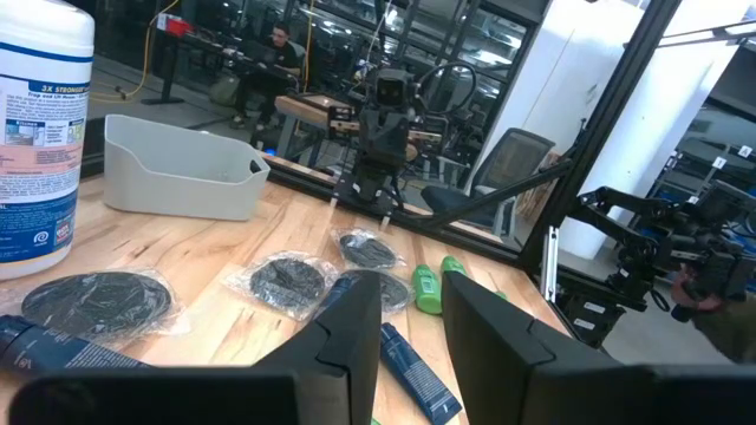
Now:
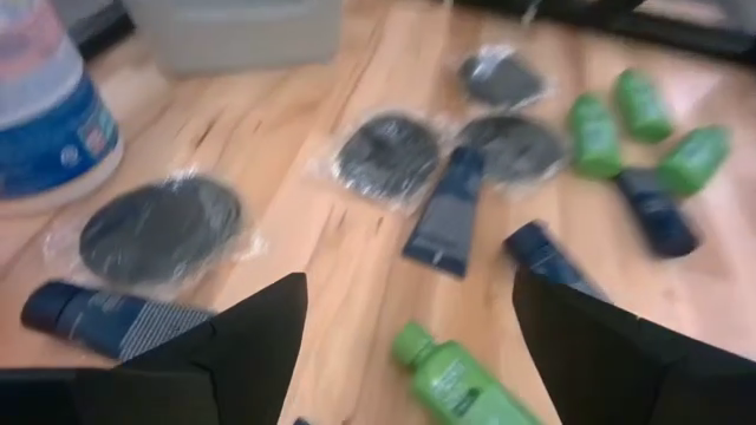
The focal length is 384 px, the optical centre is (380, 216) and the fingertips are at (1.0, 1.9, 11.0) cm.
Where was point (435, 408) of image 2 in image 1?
out of view
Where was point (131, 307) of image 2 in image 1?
[77, 343]
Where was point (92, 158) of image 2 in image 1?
[53, 245]
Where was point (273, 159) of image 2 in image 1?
[198, 274]
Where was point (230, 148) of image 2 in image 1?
[163, 262]
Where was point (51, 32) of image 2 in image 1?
[79, 157]
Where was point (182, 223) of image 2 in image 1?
[123, 298]
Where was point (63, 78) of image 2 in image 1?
[70, 184]
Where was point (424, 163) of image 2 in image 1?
[313, 288]
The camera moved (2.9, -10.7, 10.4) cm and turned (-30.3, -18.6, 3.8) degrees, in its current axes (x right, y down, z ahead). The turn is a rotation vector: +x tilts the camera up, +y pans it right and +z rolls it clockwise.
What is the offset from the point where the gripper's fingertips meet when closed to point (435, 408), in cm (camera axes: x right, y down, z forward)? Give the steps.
Match in image 1: out of view, so can't triangulate
Depth by eye ≈ 19.6 cm
Right of the camera = (x - centre x) × depth / focal length = (435 - 380) × 19.6 / 384 = 2.8 cm
Down from the camera = (y - centre y) × depth / focal length = (408 - 216) × 19.6 / 384 = 9.8 cm
From the fingertips = (right, down, depth) - fingertips = (2.8, 9.8, 19.6) - (1.0, 1.9, 11.0) = (1.8, 7.9, 8.6) cm
Between the fingers? no
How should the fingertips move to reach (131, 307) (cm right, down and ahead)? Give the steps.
Match in image 1: (77, 343)
Lens distortion: small
Without the rotation = (77, 343) rotated by (30.3, 18.6, -3.8) degrees = (251, 142)
Parallax in y = 142 - 307 = -165 px
Pixels from centre = 142 - 216 = -74 px
Depth = (focal length × move down - pixels from centre × move ahead) / parallax = (384 × (-10.7) - (-74) × 10.4) / (-165) = (-4108.8 - (-769.6)) / (-165) = -3339.2 / (-165) = 20.2 cm
Right of the camera ≈ -13.2 cm
Down from the camera ≈ 4.9 cm
From the fingertips = (right, down, depth) - fingertips = (-13.2, 4.9, 20.2) - (1.0, 1.9, 11.0) = (-14.2, 3.0, 9.2) cm
Between the fingers? no
